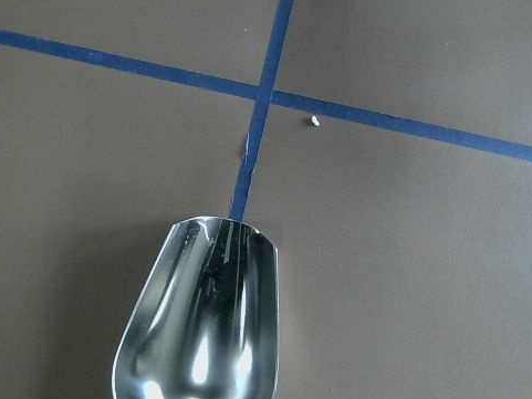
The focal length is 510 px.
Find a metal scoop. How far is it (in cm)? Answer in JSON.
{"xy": [195, 366], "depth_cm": 32.1}
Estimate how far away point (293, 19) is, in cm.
35.8
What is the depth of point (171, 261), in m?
0.327
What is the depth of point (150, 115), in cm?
35.5
